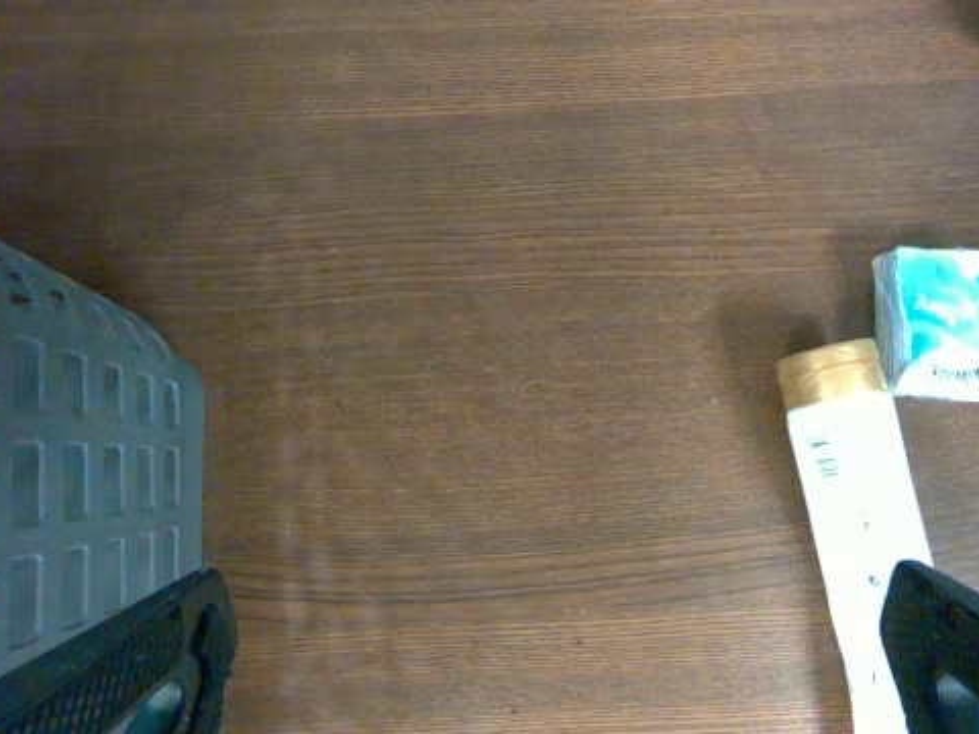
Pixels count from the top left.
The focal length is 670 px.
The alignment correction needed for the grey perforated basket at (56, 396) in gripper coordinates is 172 mm left and 34 mm down.
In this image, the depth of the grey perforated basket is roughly 223 mm.
